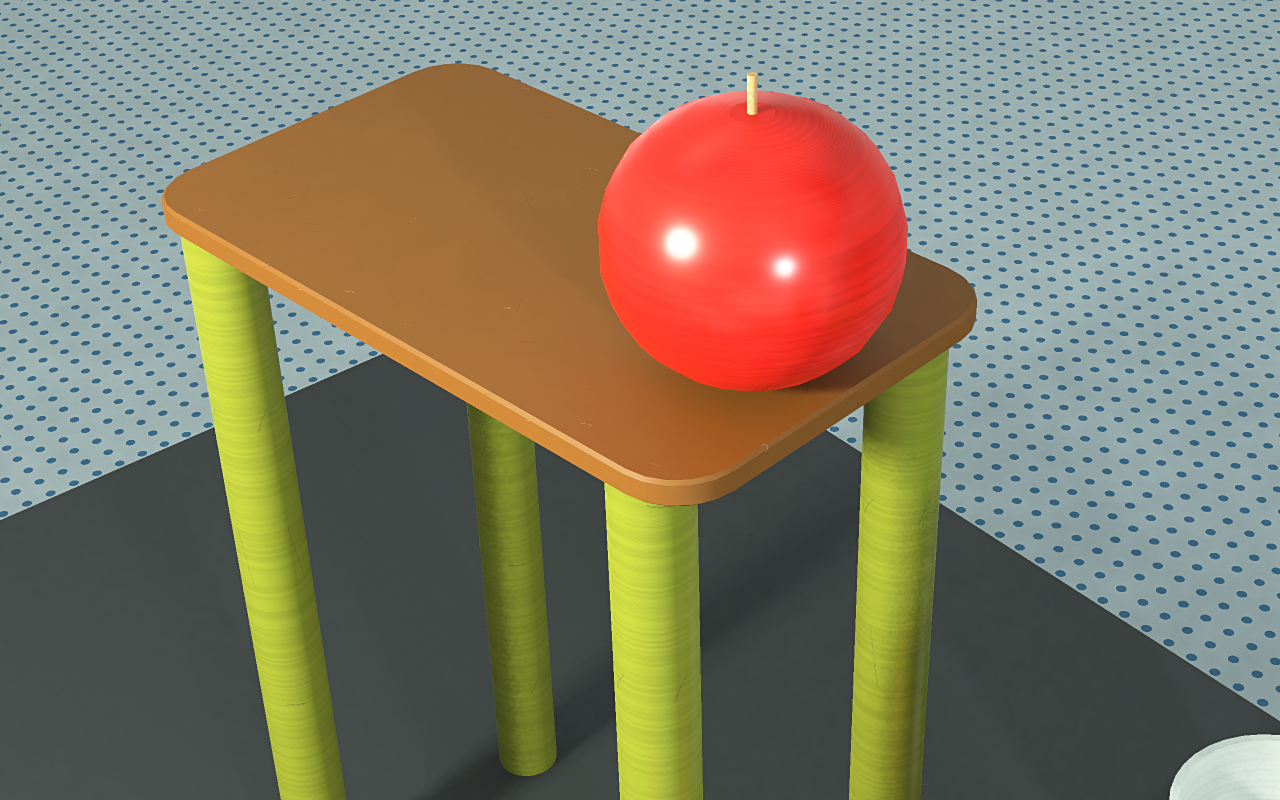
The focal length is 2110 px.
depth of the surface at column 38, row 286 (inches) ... 98.6
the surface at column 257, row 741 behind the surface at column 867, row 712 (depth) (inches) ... 8.3
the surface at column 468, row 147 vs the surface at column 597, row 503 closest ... surface at column 468, row 147
